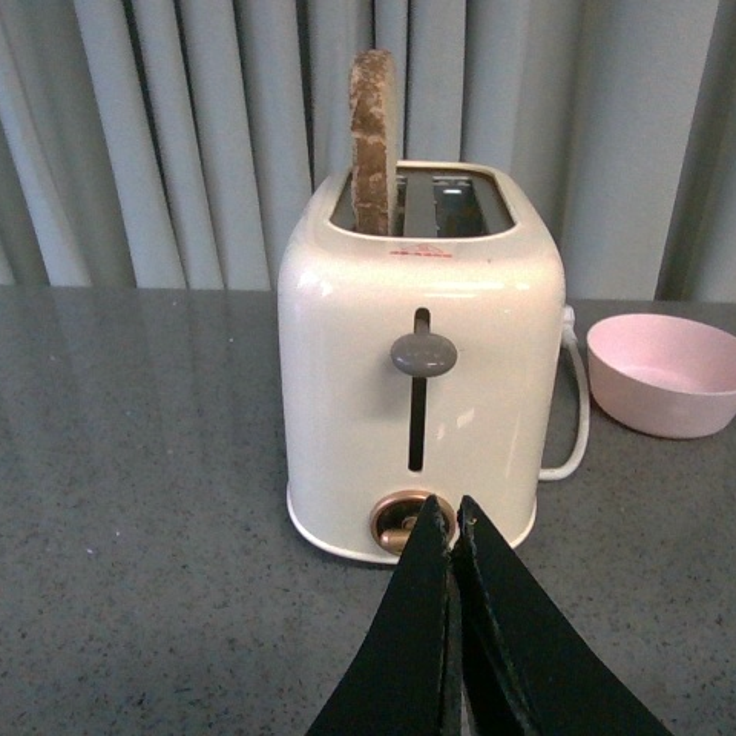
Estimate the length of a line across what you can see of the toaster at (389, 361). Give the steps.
Physical size: about 11.7 cm
Edges: (281, 361), (555, 361)
Apparent size = 555 - 281 = 274 px
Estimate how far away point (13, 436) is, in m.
0.41
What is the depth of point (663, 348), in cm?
48.1
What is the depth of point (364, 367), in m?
0.24
